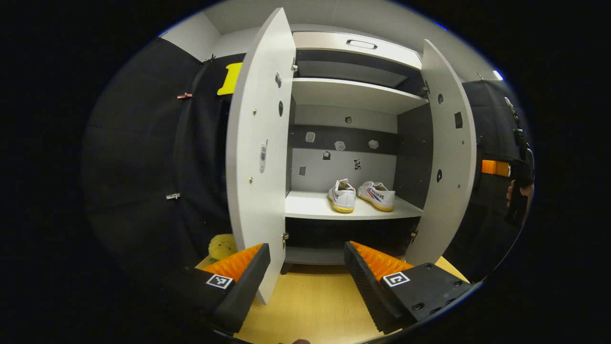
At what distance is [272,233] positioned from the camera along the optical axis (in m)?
0.292

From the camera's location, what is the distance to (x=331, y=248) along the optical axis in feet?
1.589

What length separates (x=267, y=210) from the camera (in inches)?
10.27

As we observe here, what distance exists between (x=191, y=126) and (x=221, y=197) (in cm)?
55.0

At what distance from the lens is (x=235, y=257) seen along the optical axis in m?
0.103

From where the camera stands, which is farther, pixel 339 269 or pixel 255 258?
pixel 339 269

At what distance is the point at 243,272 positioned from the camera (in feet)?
0.273

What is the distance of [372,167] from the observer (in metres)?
0.649

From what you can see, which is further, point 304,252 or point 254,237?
point 304,252

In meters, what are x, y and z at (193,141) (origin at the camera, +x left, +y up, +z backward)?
(0.695, 0.222, -0.747)

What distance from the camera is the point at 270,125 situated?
9.71 inches

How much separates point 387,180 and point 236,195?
67.9cm

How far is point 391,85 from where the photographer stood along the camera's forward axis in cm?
54.1

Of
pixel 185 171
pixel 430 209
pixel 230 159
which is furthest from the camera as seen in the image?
pixel 185 171

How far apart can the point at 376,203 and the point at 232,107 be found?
483 mm

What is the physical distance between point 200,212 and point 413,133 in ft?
4.157

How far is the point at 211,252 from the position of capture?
18.19 inches

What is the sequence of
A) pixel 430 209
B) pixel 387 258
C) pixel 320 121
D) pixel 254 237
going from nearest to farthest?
1. pixel 387 258
2. pixel 254 237
3. pixel 430 209
4. pixel 320 121

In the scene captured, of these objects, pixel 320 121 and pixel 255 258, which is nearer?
pixel 255 258

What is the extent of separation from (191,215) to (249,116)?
3.332 feet

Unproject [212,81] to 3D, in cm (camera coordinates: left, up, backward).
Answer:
(61.6, 68.9, -69.9)

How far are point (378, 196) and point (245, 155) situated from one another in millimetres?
437

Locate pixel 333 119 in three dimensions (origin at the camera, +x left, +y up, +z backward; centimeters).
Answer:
(-12.6, 27.0, -63.5)
